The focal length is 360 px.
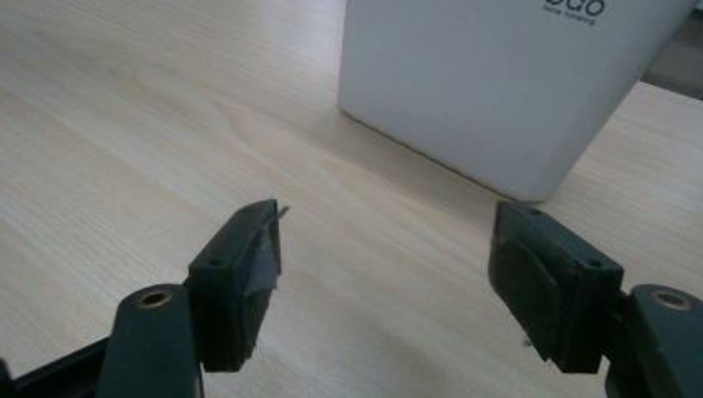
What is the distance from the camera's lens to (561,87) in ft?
0.50

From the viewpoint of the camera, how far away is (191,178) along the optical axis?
0.17m

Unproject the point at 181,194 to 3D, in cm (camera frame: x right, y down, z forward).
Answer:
(-7.8, -0.2, 16.5)

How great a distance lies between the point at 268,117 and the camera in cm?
22.0

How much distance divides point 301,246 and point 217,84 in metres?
0.15

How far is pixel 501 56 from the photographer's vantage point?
159 millimetres

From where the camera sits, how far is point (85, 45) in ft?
0.83

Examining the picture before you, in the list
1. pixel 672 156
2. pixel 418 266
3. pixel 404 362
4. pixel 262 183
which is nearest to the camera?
pixel 404 362

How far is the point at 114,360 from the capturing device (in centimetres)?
5.0

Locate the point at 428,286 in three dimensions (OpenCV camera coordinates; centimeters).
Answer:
(3.1, 3.6, 14.8)

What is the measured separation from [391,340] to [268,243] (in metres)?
0.07

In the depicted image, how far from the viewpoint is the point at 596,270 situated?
0.210 feet

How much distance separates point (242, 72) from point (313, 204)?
138 mm

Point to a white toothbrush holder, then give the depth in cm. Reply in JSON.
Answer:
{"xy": [506, 74], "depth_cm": 16.2}

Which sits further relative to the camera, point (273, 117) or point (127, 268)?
point (273, 117)

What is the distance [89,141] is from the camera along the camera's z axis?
7.16 inches

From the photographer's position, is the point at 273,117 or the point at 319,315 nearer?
the point at 319,315

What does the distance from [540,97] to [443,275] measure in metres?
0.09
